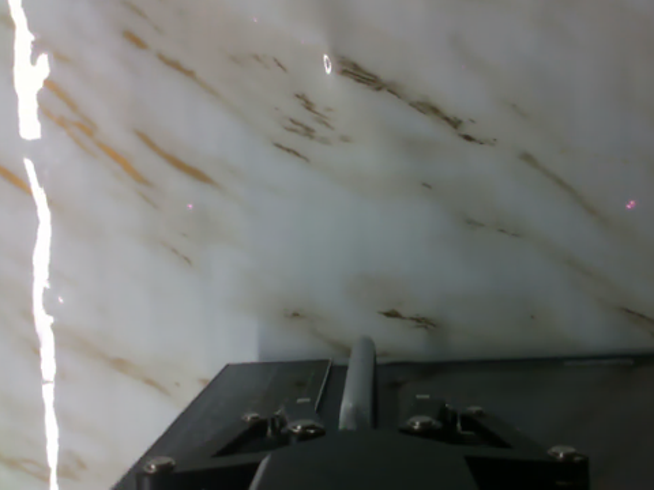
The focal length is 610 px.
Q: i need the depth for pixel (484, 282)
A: 46.0 cm
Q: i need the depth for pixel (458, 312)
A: 46.3 cm
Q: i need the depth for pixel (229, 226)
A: 47.3 cm
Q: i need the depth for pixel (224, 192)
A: 47.1 cm
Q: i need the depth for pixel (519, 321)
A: 46.0 cm
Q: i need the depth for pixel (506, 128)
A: 44.8 cm
